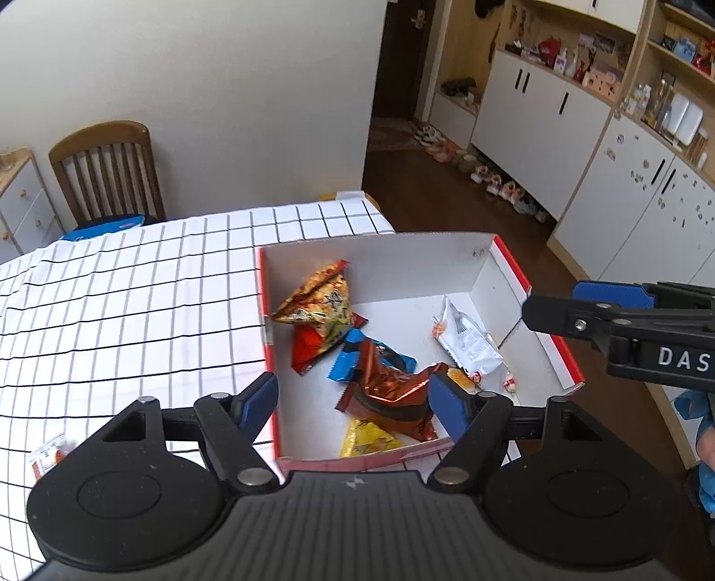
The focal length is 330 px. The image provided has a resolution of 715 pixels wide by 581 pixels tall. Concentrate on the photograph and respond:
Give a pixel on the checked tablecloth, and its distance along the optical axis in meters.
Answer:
[134, 290], 0.362 meters

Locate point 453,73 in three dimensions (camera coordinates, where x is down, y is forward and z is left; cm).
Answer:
(-177.3, 212.4, -79.1)

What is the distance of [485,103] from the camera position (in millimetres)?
1776

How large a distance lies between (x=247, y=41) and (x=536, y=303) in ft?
3.258

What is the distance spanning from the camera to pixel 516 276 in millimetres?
312

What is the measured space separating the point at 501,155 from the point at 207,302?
2.028 metres

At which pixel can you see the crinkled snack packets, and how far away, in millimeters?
(389, 385), 252 millimeters

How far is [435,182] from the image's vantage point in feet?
6.427

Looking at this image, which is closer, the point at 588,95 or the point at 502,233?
the point at 588,95

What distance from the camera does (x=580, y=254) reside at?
142.5 centimetres

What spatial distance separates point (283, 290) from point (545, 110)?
1.808 meters

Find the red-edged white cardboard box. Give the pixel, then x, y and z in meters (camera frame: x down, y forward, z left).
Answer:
[514, 268], at (-0.031, 0.315, -0.165)

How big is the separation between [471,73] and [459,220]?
57.70 inches

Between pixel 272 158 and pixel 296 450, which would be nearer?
pixel 296 450

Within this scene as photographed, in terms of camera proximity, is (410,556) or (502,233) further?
(502,233)

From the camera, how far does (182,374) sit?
305 mm

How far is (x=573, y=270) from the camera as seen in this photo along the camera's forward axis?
1503 mm

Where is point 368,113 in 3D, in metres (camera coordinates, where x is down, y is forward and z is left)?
(-0.629, 1.014, -0.052)

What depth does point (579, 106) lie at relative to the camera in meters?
1.163

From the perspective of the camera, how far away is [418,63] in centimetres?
214.1
